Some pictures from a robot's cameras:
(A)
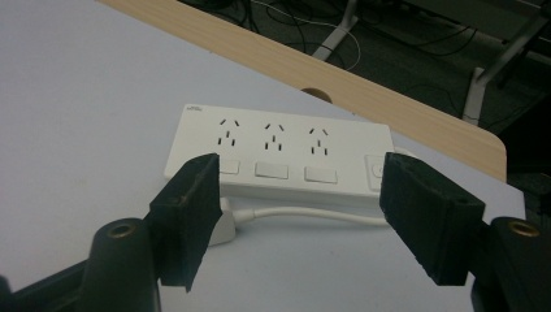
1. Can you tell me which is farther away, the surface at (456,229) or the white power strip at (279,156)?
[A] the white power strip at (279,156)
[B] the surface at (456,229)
[A]
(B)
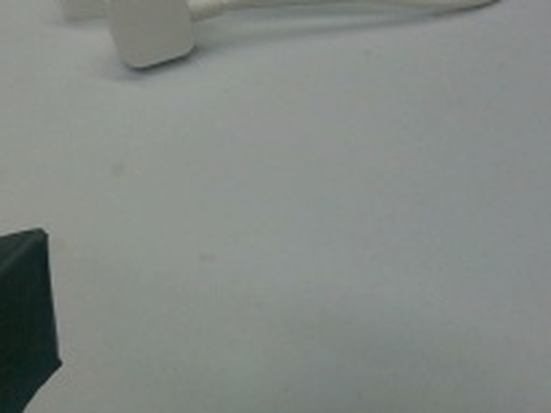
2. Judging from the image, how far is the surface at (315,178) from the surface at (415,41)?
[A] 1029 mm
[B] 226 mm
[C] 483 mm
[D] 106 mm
[D]
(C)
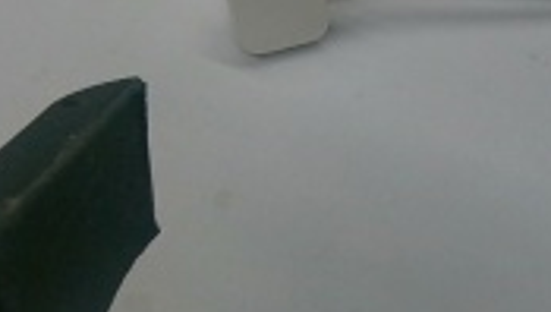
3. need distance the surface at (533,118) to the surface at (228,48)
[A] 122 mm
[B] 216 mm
[A]
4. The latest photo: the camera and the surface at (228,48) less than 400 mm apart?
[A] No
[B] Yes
[B]
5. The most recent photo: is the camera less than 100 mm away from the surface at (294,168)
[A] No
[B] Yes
[A]
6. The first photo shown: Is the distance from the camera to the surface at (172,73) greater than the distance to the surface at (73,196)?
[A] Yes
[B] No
[A]
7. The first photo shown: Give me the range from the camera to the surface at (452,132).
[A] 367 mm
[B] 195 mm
[A]
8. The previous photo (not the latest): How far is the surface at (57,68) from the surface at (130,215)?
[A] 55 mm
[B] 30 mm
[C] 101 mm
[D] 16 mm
[C]
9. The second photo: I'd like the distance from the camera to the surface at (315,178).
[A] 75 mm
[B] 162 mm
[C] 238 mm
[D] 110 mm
[C]
